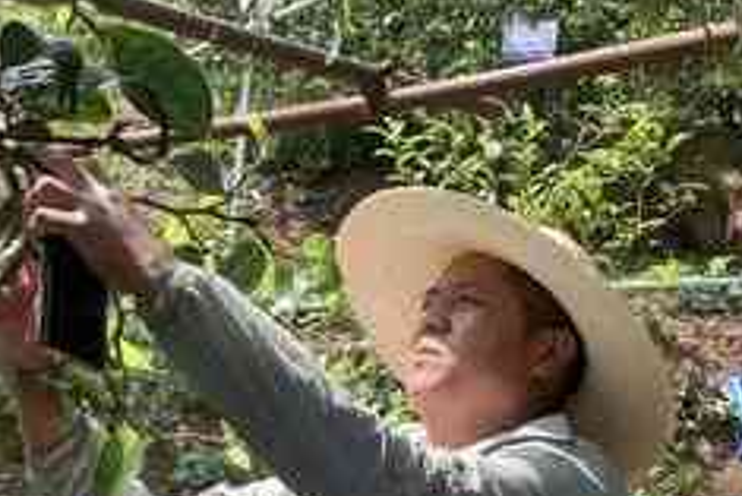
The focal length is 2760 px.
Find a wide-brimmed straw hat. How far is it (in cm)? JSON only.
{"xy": [598, 314], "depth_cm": 271.8}
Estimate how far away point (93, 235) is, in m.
2.097
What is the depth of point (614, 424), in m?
2.768
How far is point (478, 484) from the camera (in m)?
2.415
